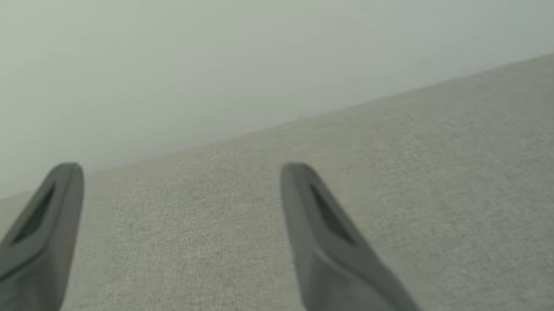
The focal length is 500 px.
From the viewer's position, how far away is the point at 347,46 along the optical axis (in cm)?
64.6

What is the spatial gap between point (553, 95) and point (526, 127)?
56mm

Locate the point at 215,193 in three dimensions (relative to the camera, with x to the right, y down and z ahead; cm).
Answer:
(-5.0, 3.1, 40.0)

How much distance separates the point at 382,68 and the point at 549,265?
416 millimetres

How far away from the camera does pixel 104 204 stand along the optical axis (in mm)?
436

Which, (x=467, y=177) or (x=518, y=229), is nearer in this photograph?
(x=518, y=229)

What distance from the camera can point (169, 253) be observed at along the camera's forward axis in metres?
0.349

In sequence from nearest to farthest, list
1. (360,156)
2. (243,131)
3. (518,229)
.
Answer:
(518,229)
(360,156)
(243,131)

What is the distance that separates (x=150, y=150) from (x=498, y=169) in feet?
1.544

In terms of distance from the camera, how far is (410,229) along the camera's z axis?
1.059 ft

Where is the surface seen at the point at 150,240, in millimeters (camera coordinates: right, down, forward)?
(-95, 65, 366)

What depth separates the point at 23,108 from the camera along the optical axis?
650 millimetres

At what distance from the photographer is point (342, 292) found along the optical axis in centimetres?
8.3

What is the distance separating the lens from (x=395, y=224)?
12.97 inches

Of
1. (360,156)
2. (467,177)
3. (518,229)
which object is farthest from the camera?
(360,156)

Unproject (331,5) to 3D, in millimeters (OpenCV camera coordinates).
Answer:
(63, -182, 618)

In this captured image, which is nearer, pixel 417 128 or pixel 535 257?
pixel 535 257

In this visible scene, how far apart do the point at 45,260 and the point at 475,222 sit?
0.287 m

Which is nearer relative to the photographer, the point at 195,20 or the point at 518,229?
the point at 518,229

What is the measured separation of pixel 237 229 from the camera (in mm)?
356

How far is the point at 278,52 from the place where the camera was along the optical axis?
64.1 cm

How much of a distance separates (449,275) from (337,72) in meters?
0.412

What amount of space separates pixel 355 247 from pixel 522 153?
318 mm
